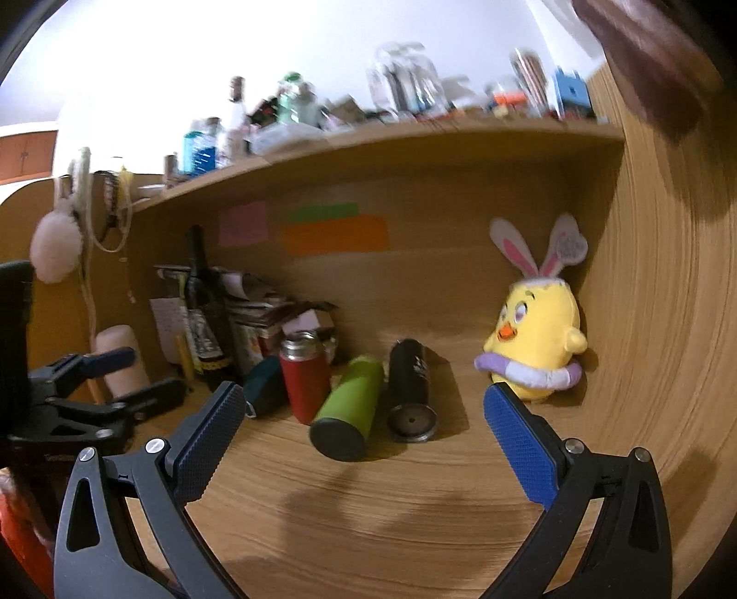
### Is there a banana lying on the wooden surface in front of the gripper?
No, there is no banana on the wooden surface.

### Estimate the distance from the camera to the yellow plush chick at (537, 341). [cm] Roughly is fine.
31 cm

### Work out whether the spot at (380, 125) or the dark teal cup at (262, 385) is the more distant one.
the dark teal cup at (262, 385)

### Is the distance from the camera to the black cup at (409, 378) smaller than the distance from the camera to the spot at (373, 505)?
no

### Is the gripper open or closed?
The gripper is open, with nothing held between its two fingers.

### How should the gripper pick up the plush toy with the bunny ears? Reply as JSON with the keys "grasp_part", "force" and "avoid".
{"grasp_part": "the sides of the body", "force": "gentle, since it is soft and will squash", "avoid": "pulling it by the ears"}

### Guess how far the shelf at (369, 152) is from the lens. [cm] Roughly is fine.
29 cm

